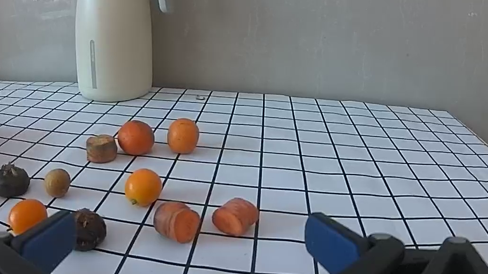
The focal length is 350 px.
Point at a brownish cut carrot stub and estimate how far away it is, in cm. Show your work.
Position in the image: (102, 148)
Endpoints: (86, 150), (117, 147)
Span in the image = sqrt((117 - 86)**2 + (150 - 147)**2) = 31 px
Actual span ~ 3.5 cm
Depth = focal length * actual span / span in the image = 350 * 3.5 / 31 = 39.5 cm
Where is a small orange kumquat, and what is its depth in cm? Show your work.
Position in the image: (143, 186)
Endpoints: (136, 206), (149, 169)
Span in the image = sqrt((149 - 136)**2 + (206 - 169)**2) = 39 px
Actual span ~ 3.4 cm
Depth = focal length * actual span / span in the image = 350 * 3.4 / 39 = 30.5 cm
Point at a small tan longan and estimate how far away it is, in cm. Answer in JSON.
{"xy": [57, 182], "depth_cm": 31.0}
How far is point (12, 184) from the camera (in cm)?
31.0
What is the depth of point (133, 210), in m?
0.31
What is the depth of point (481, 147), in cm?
41.7
